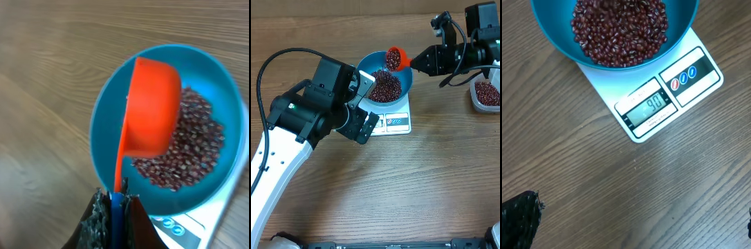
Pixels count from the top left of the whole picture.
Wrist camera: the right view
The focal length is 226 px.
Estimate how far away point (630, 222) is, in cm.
31.2
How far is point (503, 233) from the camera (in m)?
0.074
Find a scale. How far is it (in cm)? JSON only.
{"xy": [669, 97], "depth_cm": 30.2}
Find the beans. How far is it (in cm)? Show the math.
Position in the image: (621, 31)
Edge pixels: (574, 33), (665, 33)
Size in pixels = 665 - 574 = 91 px
Physical size ≈ 11.2 cm
Depth = focal length * physical size / size in pixels = 226 * 11.2 / 91 = 27.8 cm
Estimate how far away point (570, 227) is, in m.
0.310
